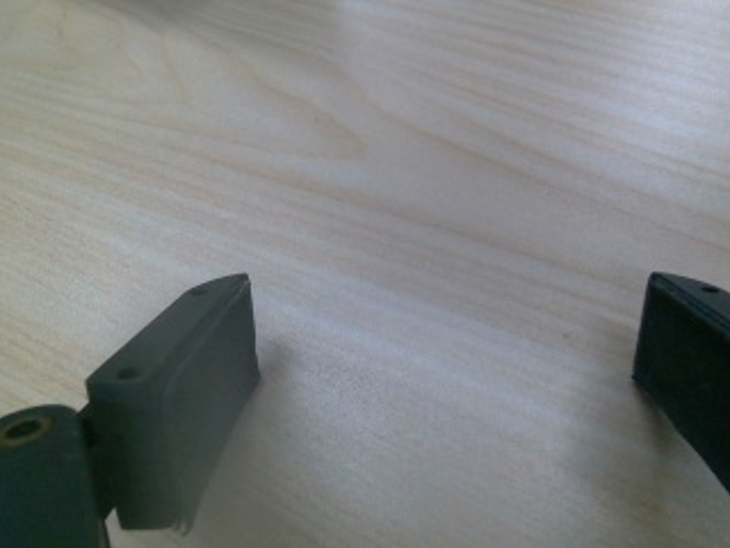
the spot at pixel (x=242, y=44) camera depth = 15.7 centimetres
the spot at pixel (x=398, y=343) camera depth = 10.6 centimetres
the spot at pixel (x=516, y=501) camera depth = 9.0 centimetres
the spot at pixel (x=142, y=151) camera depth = 13.8 centimetres
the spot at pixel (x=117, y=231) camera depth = 12.6 centimetres
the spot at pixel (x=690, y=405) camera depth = 7.3 centimetres
